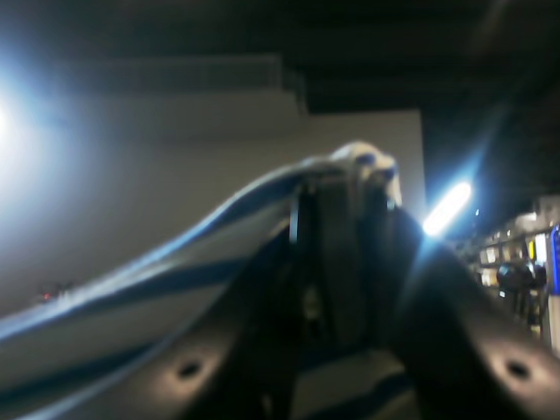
Point (207, 69): more than 1 m from the lens or not? Write 1 for yes and 0 for no.
=> 1
Guess how far point (119, 66) is from the lens. Roughly is fine.
=> 2.4 m
Say how far point (109, 226) is from point (63, 236). Roughly is fine.
=> 0.2 m
For the log: distance between point (28, 260) and point (119, 66)? Roughly is fine.
=> 1.1 m
Where along the depth axis is point (169, 90), counting from the camera? Roughly is fine.
=> 2.3 m
depth of point (109, 226)
Roughly is fine.
=> 2.4 m
